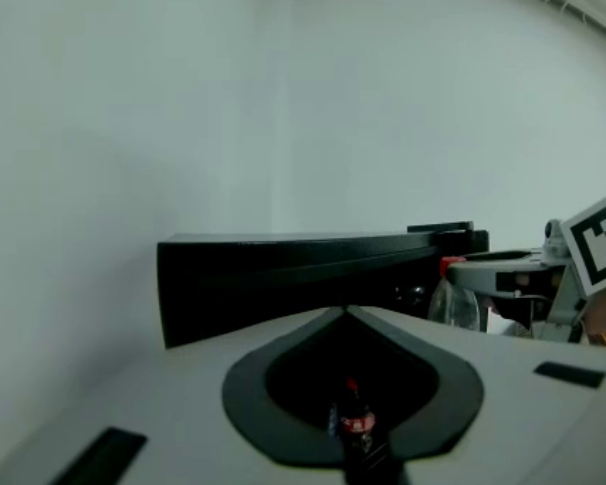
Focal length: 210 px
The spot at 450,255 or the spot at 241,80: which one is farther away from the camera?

The spot at 241,80

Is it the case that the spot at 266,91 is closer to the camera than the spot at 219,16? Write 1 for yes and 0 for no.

0

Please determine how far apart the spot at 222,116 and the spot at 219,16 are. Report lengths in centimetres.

Around 33.6 cm

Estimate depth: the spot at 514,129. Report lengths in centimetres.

Around 57.9 cm

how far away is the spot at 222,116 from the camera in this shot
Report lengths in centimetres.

Around 58.8 cm

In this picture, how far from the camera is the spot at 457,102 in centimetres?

Around 61.2 cm

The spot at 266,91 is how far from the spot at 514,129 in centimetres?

Around 109.0 cm

